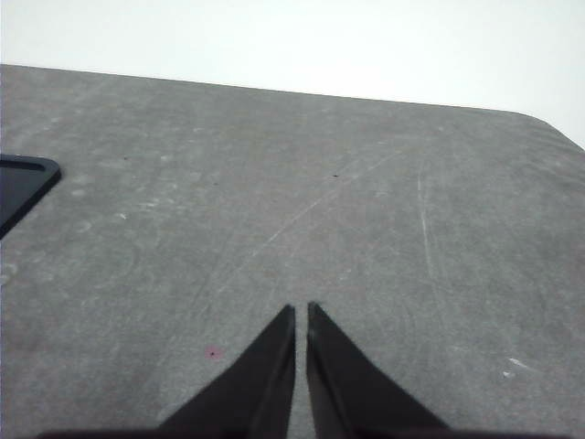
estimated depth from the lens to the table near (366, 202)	42 centimeters
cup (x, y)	not in the image
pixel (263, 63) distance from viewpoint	67 centimeters
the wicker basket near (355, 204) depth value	not found
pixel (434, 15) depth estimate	63 centimeters
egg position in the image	egg not found
